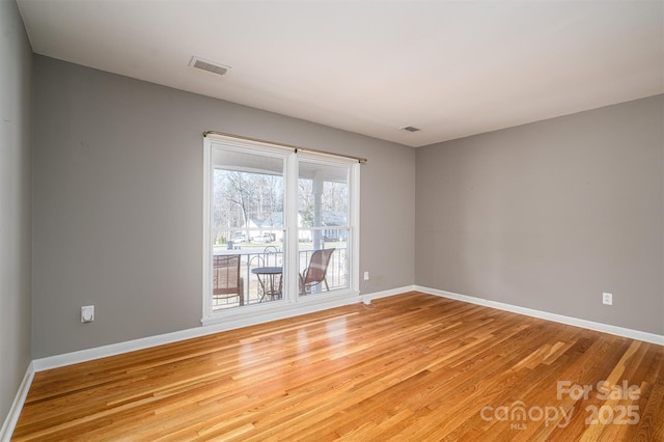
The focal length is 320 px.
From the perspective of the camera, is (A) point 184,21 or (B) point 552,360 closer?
(A) point 184,21

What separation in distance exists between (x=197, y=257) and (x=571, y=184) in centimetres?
437

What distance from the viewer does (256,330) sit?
348 cm

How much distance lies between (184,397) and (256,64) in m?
2.62

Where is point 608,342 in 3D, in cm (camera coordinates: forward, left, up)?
(321, -280, -124)

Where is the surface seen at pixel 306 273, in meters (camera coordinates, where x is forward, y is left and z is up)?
(4.26, 0.34, -0.70)

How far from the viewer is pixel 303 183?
4184mm

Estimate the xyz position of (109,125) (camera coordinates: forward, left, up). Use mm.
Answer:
(2820, 1983, 855)

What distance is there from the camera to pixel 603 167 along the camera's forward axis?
3.55 meters

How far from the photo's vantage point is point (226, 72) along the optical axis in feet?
9.21

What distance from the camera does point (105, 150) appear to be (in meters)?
2.80

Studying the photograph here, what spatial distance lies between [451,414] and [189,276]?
262 centimetres

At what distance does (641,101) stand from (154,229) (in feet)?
16.8

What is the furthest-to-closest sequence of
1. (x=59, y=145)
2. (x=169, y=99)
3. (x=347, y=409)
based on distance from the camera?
(x=169, y=99) > (x=59, y=145) > (x=347, y=409)

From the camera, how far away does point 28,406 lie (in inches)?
80.3

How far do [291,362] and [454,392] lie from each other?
131cm

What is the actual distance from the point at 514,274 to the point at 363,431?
340 centimetres

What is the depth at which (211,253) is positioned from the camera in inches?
134

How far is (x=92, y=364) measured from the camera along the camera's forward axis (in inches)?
103

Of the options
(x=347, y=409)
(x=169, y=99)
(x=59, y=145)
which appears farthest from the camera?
(x=169, y=99)

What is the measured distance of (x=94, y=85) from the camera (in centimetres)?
275

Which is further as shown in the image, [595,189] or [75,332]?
[595,189]

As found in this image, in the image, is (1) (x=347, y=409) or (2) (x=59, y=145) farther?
(2) (x=59, y=145)
